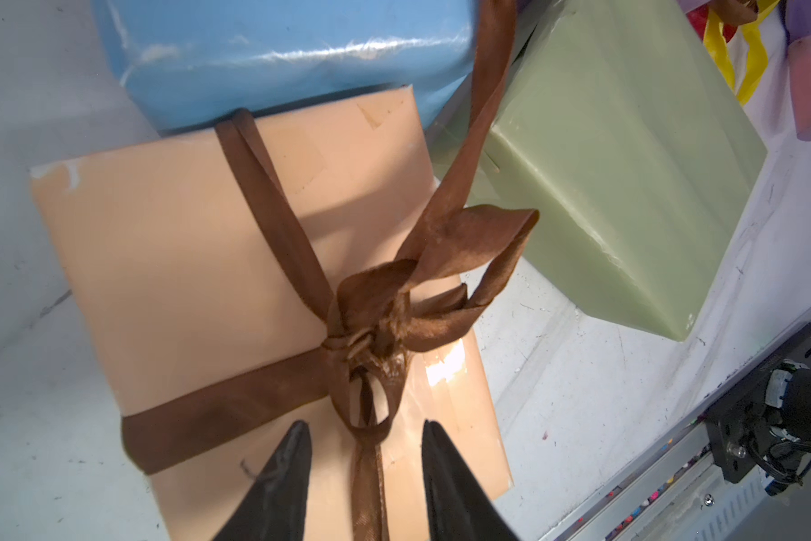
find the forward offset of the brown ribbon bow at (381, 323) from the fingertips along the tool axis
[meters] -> ~0.012 meters
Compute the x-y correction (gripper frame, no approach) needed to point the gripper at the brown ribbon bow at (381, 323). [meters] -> right: 0.003 meters, then up: 0.032 meters
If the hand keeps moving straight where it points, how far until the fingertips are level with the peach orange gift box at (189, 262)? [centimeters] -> ~2.6 centimeters
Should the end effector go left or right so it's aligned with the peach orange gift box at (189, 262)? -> left
